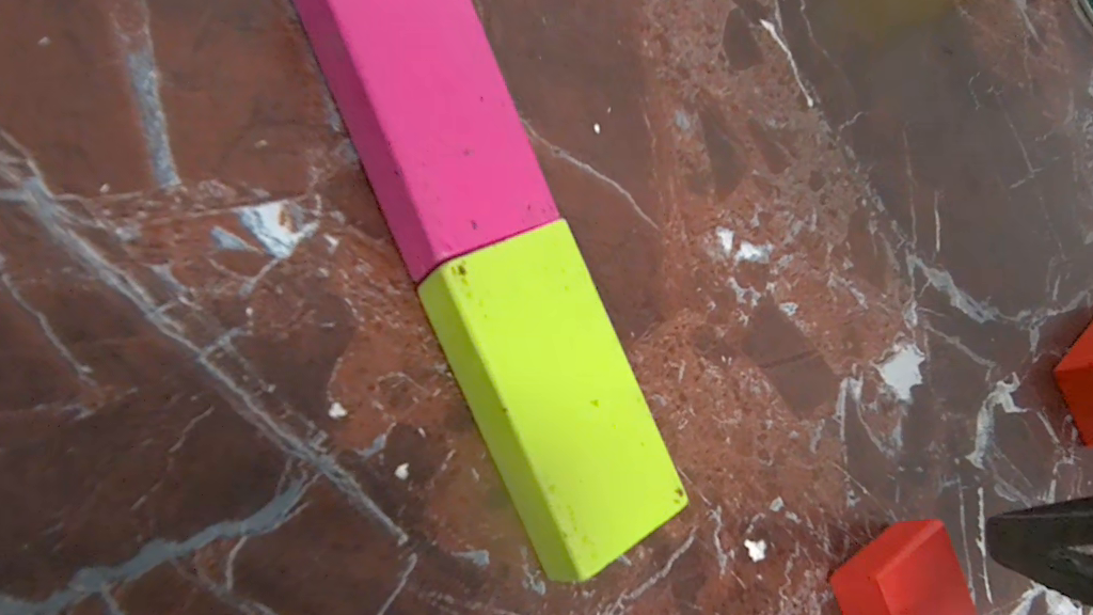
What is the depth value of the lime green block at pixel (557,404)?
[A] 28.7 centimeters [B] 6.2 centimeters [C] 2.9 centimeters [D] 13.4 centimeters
D

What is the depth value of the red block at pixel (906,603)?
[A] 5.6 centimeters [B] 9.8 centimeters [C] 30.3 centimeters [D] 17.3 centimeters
D

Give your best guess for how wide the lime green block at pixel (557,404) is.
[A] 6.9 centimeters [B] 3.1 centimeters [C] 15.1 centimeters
B

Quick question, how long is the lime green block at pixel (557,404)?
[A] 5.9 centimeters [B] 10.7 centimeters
A

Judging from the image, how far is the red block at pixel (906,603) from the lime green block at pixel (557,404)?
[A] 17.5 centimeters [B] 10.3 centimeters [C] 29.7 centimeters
B

